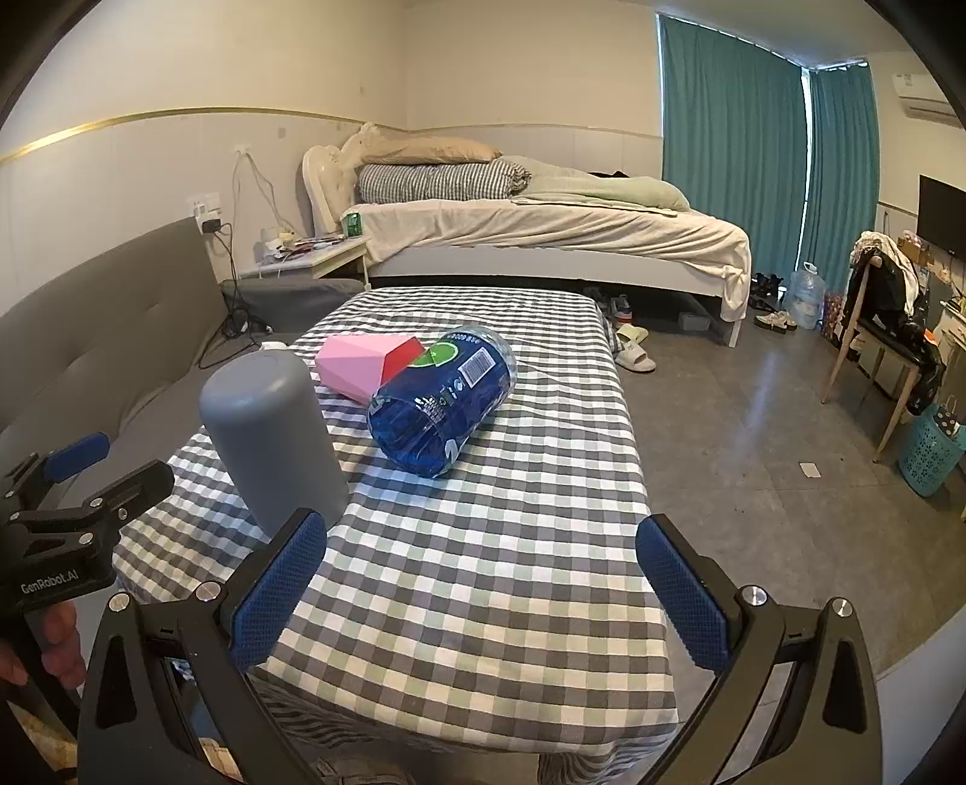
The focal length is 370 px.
**is the bottle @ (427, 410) more than 7.5 centimetres across**
No

**Hey, the place where the pink box @ (354, 366) is: how would the bottle @ (427, 410) have to move to get there, in the camera's left/right, up/down and forward/back? Measure in cm.**
Left by 7.1 centimetres, up by 3.4 centimetres, forward by 7.3 centimetres

